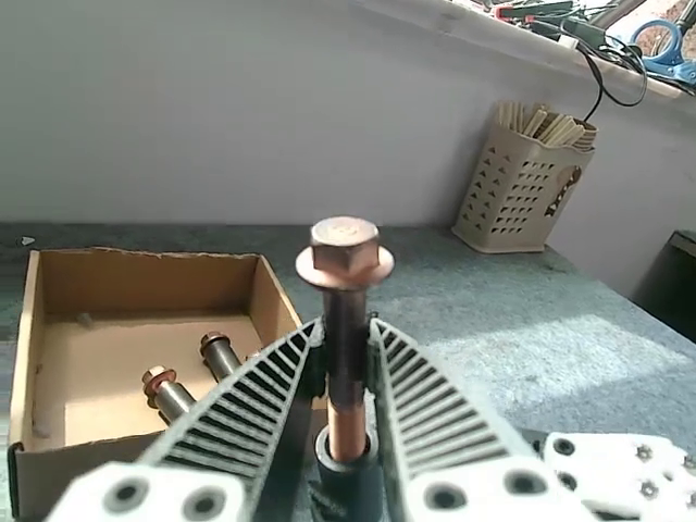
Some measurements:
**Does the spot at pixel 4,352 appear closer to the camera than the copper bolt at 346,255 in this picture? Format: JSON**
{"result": false}

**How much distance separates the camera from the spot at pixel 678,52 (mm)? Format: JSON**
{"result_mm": 670}

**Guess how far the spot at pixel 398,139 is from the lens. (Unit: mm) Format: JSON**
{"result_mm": 552}

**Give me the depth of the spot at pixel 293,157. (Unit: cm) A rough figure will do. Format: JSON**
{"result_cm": 50}

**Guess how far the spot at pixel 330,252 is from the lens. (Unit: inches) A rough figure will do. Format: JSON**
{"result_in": 4}

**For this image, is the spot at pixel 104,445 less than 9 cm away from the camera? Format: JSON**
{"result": false}

